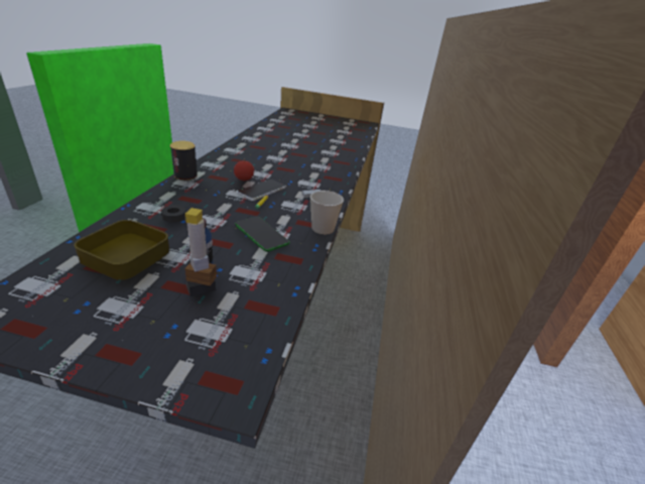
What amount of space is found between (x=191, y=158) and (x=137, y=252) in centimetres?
43.5

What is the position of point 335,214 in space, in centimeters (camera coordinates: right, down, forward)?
(3.3, -7.3, 95.6)

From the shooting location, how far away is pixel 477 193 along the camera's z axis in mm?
520

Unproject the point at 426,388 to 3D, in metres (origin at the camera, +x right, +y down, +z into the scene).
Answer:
(0.165, 0.232, 0.574)

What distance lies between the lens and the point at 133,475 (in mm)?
1107

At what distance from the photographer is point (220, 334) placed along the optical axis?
65.6 cm

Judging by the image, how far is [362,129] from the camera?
1945 mm

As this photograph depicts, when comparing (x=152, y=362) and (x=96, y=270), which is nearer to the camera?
(x=152, y=362)

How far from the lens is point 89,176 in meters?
1.900

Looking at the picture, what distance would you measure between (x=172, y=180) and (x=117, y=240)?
0.365 meters

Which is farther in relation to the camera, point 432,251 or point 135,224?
point 135,224

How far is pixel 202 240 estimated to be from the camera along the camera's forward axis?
686 mm

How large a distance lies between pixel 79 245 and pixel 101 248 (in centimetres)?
4.9

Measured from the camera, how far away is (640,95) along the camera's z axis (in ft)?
0.682

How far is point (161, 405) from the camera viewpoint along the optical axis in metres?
0.531

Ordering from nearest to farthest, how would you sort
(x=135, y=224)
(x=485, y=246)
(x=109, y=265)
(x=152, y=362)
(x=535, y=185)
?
(x=535, y=185)
(x=485, y=246)
(x=152, y=362)
(x=109, y=265)
(x=135, y=224)

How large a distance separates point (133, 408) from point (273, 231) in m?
0.523

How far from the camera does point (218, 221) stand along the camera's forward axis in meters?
0.988

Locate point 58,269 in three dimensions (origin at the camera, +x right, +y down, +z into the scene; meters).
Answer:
(-0.548, 0.058, 0.756)

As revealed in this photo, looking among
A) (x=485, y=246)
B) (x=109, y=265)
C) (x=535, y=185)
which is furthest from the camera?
(x=109, y=265)

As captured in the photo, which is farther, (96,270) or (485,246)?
(96,270)

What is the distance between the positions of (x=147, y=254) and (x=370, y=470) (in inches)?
33.89

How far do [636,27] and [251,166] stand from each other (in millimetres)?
1074
